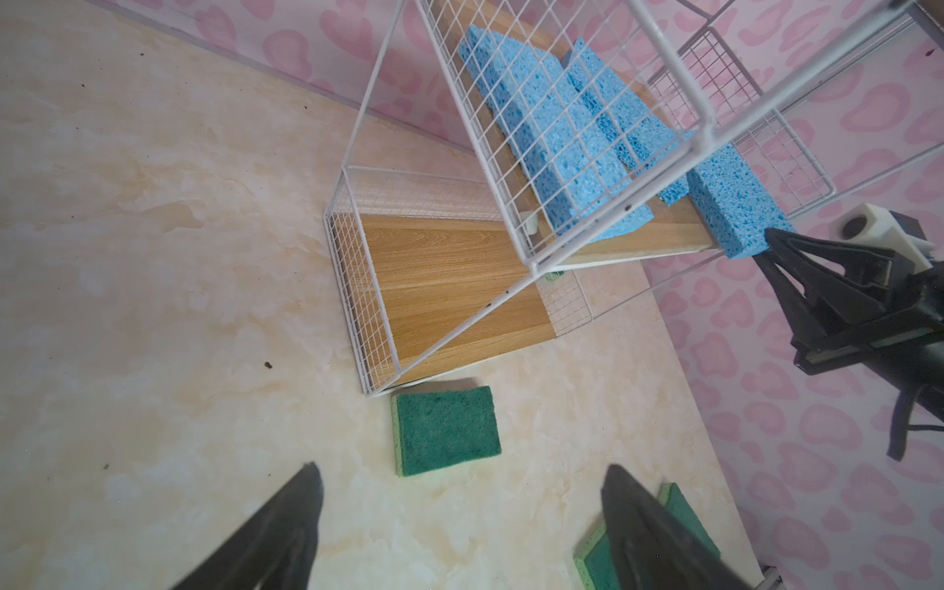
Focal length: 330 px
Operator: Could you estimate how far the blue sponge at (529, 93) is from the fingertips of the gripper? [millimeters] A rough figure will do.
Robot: 159 mm
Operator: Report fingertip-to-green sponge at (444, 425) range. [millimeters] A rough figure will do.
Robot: 252 mm
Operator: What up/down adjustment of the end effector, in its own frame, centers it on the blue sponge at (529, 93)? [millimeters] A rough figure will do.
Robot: up: 97 mm
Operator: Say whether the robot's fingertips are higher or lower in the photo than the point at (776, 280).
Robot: lower
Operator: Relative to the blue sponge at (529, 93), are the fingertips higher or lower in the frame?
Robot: lower
